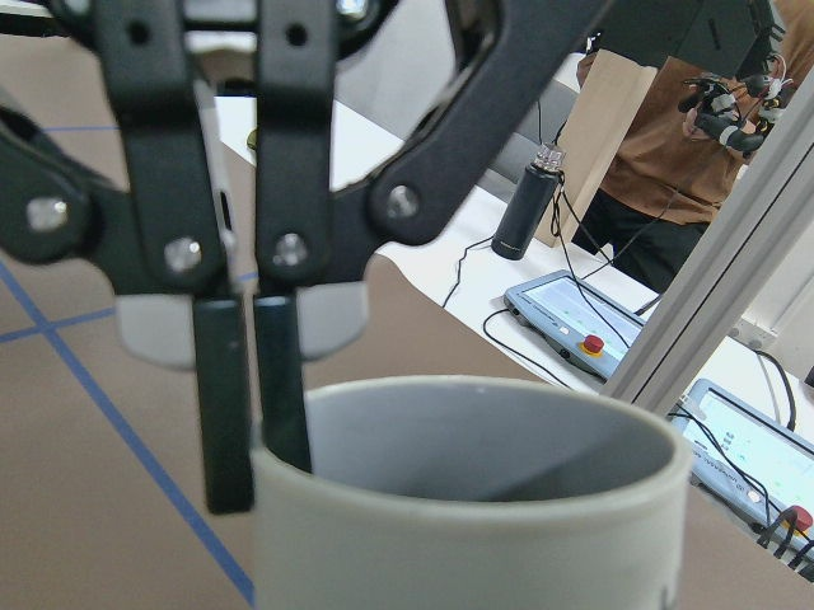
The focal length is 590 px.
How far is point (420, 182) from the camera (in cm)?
10.9
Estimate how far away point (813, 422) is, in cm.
102.0
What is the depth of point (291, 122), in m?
0.107
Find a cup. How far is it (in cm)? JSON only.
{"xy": [459, 492], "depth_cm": 15.9}
